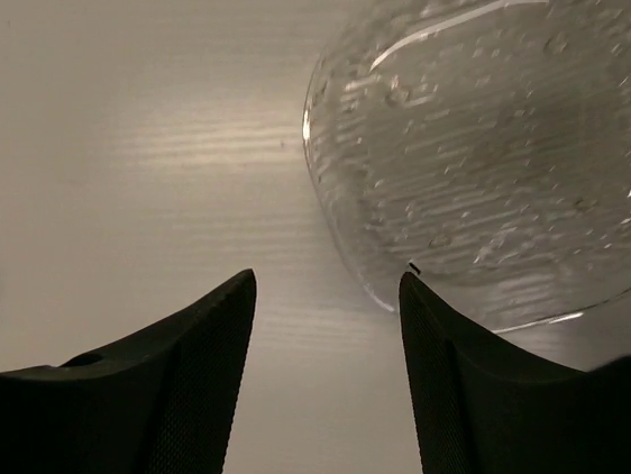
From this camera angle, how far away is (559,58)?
161 mm

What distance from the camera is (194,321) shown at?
0.101 metres

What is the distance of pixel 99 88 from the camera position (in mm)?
197

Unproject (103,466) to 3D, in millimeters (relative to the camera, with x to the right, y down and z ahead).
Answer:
(-30, 32, 64)

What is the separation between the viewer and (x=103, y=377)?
0.209ft

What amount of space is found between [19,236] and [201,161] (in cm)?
10.8

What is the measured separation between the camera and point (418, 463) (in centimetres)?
23.4

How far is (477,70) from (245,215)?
11.7 cm

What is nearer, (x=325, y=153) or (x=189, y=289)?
(x=325, y=153)

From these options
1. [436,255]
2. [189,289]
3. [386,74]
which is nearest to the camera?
[386,74]

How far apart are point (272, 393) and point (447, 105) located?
167 mm

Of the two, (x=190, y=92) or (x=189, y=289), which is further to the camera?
(x=189, y=289)

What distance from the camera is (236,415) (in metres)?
0.244

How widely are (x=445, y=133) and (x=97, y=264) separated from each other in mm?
180

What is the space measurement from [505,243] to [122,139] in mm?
177

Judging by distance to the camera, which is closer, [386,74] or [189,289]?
[386,74]

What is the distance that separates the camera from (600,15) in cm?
15.3

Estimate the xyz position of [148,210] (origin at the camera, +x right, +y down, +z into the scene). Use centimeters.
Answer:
(-7.9, -1.3, 21.3)

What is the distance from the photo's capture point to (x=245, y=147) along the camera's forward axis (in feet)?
0.638

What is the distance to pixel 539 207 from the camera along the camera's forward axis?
180 millimetres

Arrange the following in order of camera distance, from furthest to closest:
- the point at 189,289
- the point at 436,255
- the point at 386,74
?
the point at 189,289, the point at 436,255, the point at 386,74

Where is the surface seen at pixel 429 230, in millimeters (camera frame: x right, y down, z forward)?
(50, -3, 192)

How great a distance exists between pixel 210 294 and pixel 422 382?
0.060m
